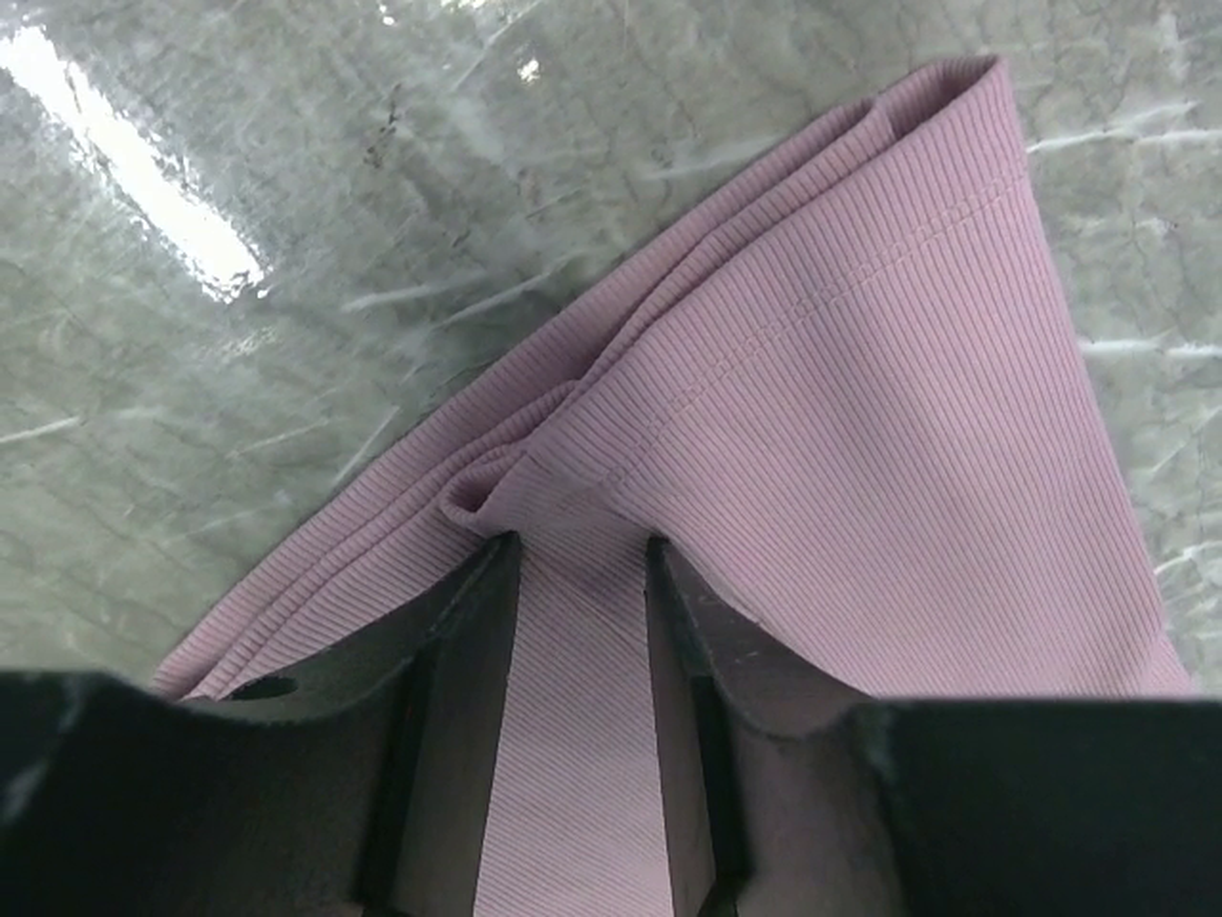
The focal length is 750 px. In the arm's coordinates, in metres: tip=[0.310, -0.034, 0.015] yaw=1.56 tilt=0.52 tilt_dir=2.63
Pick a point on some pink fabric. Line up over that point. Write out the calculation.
Pink fabric: at (829, 390)
Where the gripper would land: (575, 545)
Gap right in the picture ≈ 0.052 m
Gap up in the picture ≈ 0.030 m
Picture right, in the arm's axes = (cos(yaw), sin(yaw)) = (cos(1.56), sin(1.56)) = (0.011, 1.000)
Picture up, in the arm's axes = (-sin(yaw), cos(yaw)) = (-1.000, 0.011)
Move = gap right · picture right + gap up · picture up = 0.052 · (0.011, 1.000) + 0.030 · (-1.000, 0.011) = (-0.029, 0.052) m
New position = tip + move = (0.310, -0.034) + (-0.029, 0.052) = (0.281, 0.018) m
Length of the move = √((-0.029)² + 0.052²) = 0.060 m
Lined up before moving (within 0.02 m)? 0.060 ≥ 0.02, so no
